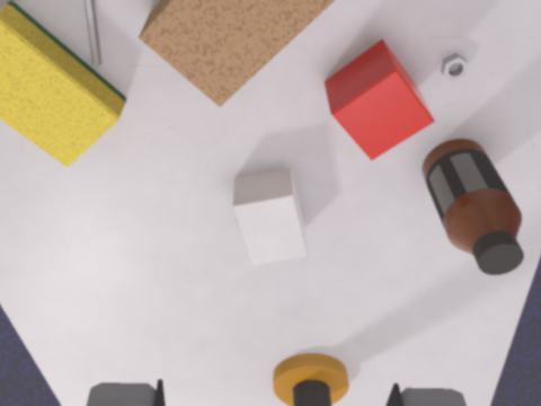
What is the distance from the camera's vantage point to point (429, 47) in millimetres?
386

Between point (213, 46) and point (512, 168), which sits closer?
point (213, 46)

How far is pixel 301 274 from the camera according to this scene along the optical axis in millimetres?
532

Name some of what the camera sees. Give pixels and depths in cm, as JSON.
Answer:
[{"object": "nut", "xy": [457, 72], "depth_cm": 39.4}, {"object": "sponge", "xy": [37, 85], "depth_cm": 36.2}, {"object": "cube", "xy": [377, 100], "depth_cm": 35.4}, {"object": "bottle", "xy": [475, 204], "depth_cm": 37.6}]

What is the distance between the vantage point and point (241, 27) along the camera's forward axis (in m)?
0.327

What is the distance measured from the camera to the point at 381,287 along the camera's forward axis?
54.5cm

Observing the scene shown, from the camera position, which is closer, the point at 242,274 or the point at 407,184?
the point at 407,184

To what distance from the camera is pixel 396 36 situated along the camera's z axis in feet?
1.246

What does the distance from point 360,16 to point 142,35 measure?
150 mm

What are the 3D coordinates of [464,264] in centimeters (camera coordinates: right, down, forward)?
(19.0, 6.0, 52.6)

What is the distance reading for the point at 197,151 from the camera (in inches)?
17.22

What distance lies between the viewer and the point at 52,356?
0.614 metres

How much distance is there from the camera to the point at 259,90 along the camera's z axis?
404 millimetres

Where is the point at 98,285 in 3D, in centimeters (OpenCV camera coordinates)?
(-17.6, 8.5, 53.8)

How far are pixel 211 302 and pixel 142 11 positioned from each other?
0.307 m

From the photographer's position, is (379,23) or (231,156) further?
(231,156)

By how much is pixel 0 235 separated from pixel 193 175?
20.0cm

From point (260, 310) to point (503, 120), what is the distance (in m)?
0.300
